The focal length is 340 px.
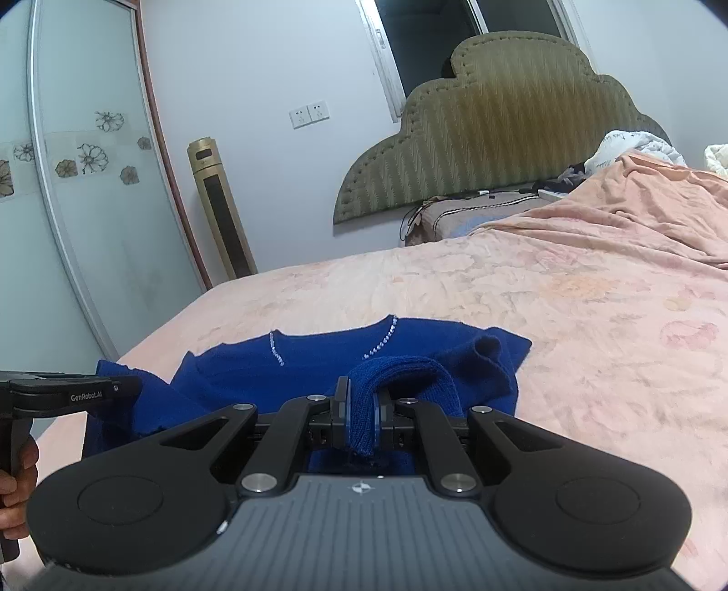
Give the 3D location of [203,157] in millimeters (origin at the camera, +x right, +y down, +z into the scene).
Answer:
(-647, -607, 1204)

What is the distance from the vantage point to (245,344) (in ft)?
1.65

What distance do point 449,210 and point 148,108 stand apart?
1549 mm

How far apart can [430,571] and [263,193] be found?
1.65 m

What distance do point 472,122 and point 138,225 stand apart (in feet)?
5.01

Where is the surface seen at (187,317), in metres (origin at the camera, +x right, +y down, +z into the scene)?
(-0.410, 0.031, 0.735)

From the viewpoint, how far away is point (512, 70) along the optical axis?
3.928ft

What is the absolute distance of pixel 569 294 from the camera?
0.39 m

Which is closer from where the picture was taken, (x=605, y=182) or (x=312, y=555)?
(x=312, y=555)

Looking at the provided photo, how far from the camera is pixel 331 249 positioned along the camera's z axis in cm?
161.0

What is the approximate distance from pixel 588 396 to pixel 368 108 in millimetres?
1493

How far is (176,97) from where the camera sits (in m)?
1.31

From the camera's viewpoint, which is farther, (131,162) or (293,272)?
(131,162)

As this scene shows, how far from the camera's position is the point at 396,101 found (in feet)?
4.44

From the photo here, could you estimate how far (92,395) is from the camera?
174 millimetres

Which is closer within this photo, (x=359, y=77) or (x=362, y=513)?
(x=362, y=513)

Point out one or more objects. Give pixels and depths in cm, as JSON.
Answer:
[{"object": "bedspread", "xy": [545, 296], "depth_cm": 40.8}]

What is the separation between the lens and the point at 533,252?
54.8 cm
